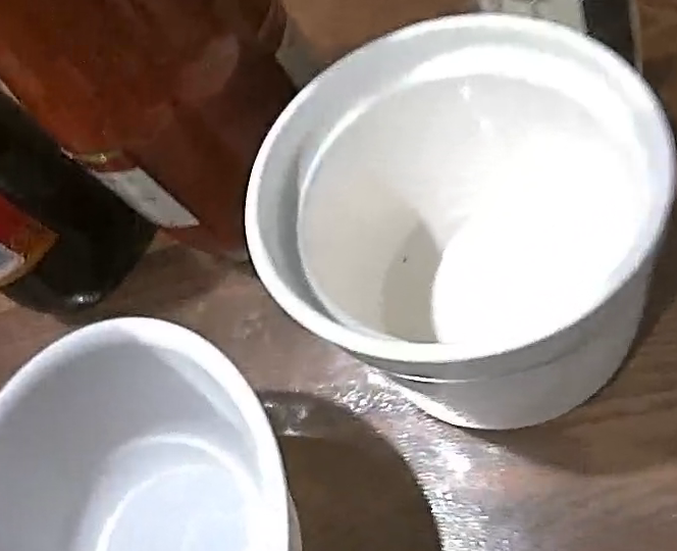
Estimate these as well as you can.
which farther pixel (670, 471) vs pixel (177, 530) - pixel (177, 530)
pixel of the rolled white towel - not in this picture
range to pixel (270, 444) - 119 mm
